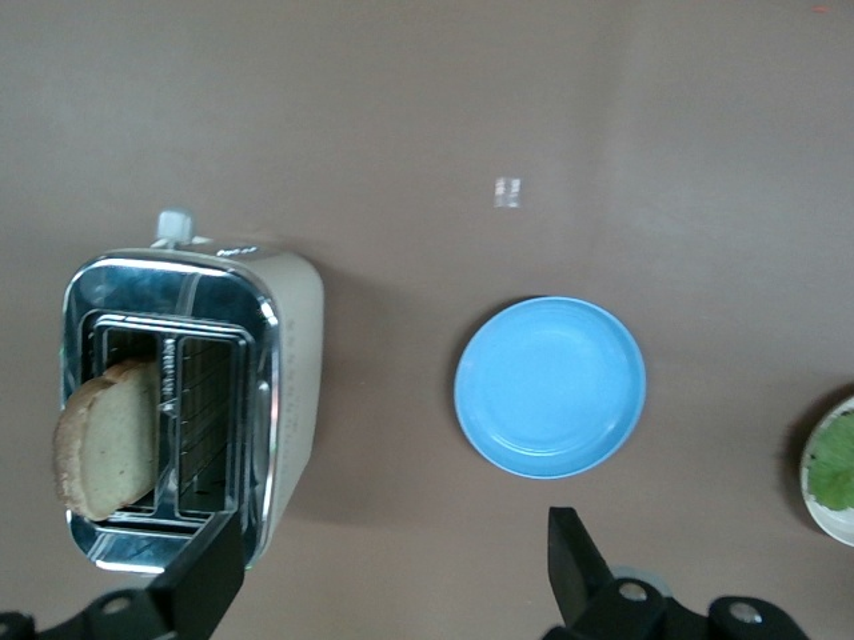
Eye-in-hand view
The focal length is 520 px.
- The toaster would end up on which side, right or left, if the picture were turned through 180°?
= right
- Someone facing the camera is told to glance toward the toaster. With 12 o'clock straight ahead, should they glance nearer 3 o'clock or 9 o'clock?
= 3 o'clock
